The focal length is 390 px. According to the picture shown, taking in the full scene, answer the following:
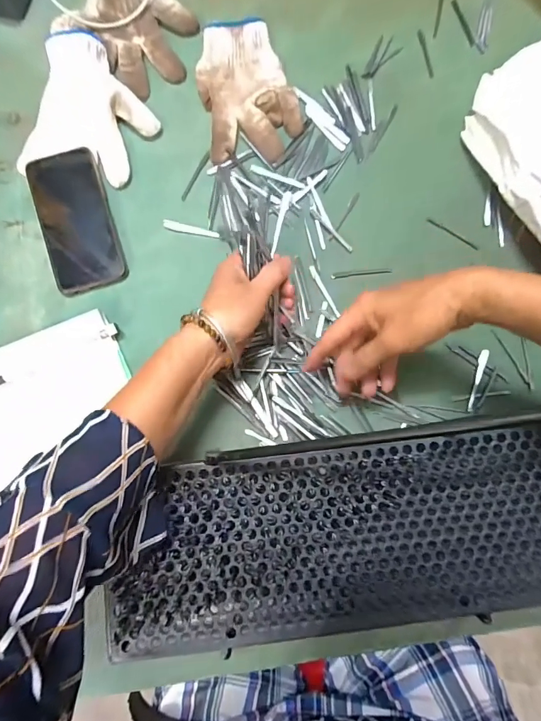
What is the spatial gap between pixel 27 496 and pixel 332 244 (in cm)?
36.9

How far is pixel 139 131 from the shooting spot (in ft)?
1.502

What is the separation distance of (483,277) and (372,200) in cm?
22.4

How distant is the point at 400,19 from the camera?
496 mm

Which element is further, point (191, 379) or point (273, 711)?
point (273, 711)

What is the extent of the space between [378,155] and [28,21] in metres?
0.466

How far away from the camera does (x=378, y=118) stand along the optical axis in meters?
0.471

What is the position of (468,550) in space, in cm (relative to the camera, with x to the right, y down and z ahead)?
(16.4, 15.6, 32.3)

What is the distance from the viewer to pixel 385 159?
464mm

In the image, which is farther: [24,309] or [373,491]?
[24,309]

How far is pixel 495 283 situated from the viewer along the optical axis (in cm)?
26.9

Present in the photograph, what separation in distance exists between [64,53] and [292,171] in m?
0.286

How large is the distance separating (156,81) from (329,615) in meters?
0.596

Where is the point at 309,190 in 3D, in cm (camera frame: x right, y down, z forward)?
(4.5, -19.4, 44.9)

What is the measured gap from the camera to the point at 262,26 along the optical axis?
474 mm

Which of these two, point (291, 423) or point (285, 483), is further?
point (291, 423)

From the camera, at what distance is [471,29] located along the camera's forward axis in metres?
0.492

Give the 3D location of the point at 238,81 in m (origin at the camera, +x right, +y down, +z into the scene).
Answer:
(-0.038, -0.336, 0.472)

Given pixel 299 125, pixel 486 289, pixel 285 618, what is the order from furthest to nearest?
pixel 299 125 > pixel 285 618 > pixel 486 289

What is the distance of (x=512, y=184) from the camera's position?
0.419 m

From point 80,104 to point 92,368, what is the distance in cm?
30.7

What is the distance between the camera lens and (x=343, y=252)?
1.453ft

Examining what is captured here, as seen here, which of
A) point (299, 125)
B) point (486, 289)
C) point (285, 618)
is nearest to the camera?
point (486, 289)
